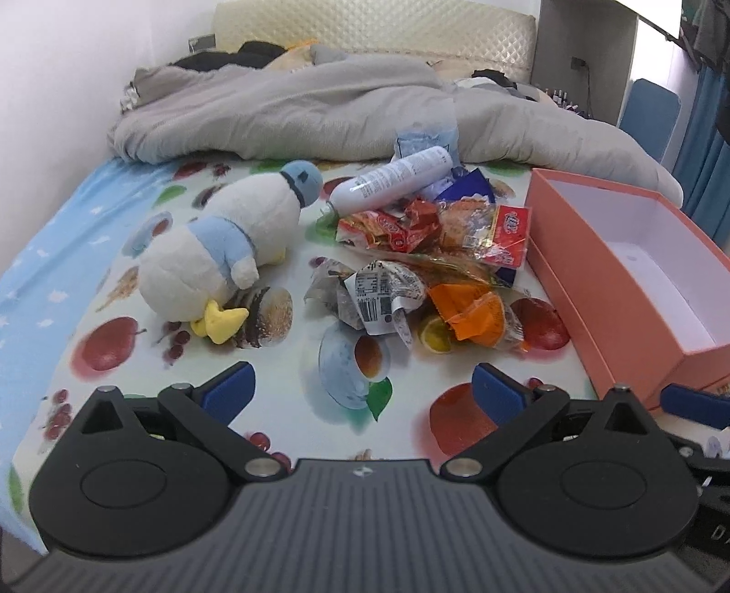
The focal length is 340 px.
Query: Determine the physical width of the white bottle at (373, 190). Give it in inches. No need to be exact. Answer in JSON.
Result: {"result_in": 2}
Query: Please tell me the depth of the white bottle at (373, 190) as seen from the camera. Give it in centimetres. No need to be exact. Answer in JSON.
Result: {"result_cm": 48}
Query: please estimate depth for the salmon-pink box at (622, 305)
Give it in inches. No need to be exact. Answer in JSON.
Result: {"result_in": 10}
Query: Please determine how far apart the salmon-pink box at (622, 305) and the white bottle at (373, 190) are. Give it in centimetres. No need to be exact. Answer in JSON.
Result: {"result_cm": 36}
